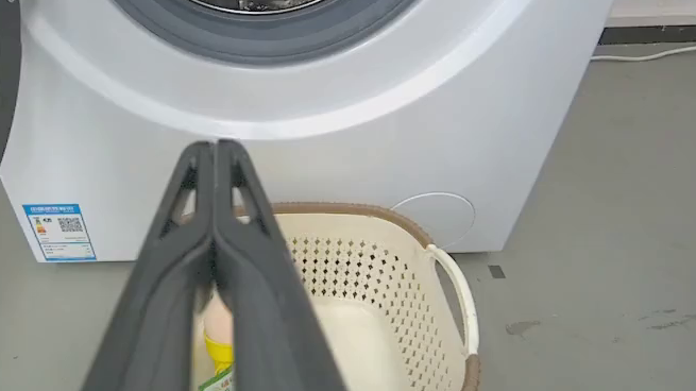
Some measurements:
Operator: How much deeper does the basket located at (369, 276) sit in the image than the spot at pixel (357, 31)? [m] Just the number.
Robot: 0.166
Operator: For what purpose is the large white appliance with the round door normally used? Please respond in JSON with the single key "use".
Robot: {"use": "washing clothes"}
Operator: Which is further into the scene, the spot at pixel (629, 102) or the spot at pixel (105, 239)?
Robot: spot at pixel (629, 102)
Operator: What distance separates the spot at pixel (261, 55) from the spot at pixel (417, 181)? [m] Just the number.
Robot: 0.233
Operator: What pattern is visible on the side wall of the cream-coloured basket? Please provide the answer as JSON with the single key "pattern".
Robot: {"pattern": "rows of small holes"}
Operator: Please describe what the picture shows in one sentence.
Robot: A dark gripper is positioned above a cream plastic basket with a brown rim, which stands on a grey floor in front of a white front-loading washing machine.
Operator: What distance is there between the spot at pixel (629, 102) and the basket located at (369, 276)? [m] Just the number.
Robot: 0.694
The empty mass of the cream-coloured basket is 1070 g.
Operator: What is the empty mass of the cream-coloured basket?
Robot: The empty mass of the basket is 1070 g.
